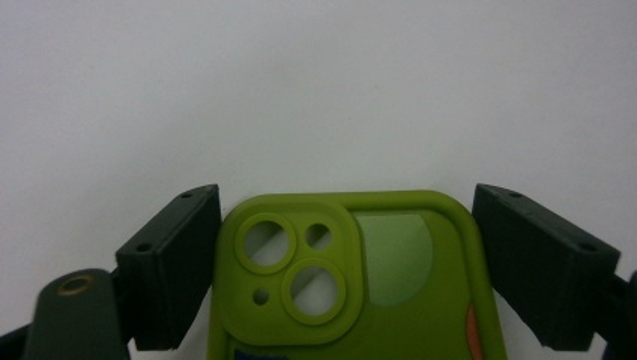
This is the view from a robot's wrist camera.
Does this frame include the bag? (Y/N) N.
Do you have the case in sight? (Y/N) Y.
